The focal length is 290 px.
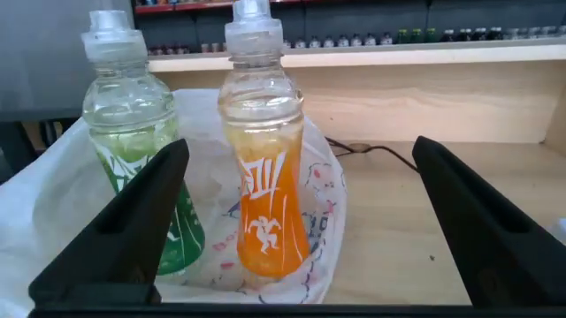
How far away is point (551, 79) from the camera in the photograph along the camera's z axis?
48.2 centimetres

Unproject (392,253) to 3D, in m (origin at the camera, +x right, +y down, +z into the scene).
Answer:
(0.114, 0.099, 0.301)

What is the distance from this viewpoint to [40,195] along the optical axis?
0.665 ft

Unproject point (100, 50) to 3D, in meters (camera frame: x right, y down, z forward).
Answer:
(-0.127, -0.075, 0.202)

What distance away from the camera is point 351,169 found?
0.477 meters

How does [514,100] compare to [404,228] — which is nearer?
[404,228]

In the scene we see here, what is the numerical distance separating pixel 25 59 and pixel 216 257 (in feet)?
1.444

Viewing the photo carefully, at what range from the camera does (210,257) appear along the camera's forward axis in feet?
0.986

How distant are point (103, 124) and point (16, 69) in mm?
390

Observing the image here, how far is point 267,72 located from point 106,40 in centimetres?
11.4

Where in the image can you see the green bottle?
[133,168]

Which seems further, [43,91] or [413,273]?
[43,91]

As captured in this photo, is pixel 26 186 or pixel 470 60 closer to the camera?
pixel 26 186

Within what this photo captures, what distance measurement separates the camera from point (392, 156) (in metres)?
0.513

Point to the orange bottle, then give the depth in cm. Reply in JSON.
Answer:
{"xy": [264, 203], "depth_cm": 22.5}

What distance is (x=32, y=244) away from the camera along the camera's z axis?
0.197m

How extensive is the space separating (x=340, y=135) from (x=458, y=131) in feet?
0.710

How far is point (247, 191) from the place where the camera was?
0.228 m

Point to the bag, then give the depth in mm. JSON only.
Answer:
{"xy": [44, 212], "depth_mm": 208}

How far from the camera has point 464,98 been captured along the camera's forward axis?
0.515 metres
